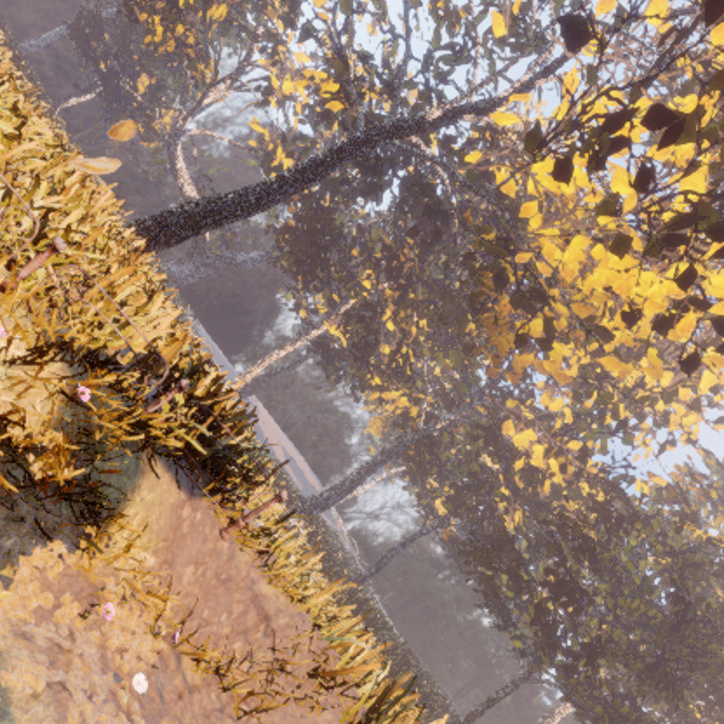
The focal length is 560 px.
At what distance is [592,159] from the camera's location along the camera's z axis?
16.0 m

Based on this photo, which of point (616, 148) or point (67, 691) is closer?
point (67, 691)

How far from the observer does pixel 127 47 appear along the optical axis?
65476 mm

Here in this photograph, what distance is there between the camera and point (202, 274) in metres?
52.3

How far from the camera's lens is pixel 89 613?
16.6 ft

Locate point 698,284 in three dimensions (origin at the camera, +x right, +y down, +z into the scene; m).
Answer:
(9.63, -2.10, 17.09)

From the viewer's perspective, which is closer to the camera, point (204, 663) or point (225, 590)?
point (204, 663)

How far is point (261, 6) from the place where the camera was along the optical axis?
4541 cm

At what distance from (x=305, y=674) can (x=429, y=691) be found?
33639 millimetres

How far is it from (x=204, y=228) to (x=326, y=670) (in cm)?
1435

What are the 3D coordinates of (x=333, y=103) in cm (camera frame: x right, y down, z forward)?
(-139, -1123, 2575)

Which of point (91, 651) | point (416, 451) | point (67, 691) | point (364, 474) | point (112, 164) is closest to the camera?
point (67, 691)

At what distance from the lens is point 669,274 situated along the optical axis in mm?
17408

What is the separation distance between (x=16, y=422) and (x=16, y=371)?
0.68 metres

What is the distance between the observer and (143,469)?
6341mm

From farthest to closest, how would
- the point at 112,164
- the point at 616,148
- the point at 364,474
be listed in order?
the point at 364,474 > the point at 616,148 > the point at 112,164

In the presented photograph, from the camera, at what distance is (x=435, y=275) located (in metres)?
45.0

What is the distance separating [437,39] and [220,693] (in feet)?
83.5

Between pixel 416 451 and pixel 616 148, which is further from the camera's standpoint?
pixel 416 451

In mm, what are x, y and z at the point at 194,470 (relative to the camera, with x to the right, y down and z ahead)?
(-2181, 1428, 6940)

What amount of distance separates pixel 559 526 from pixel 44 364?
28.6m

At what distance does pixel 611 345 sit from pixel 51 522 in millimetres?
20344

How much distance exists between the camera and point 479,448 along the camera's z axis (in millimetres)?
42097
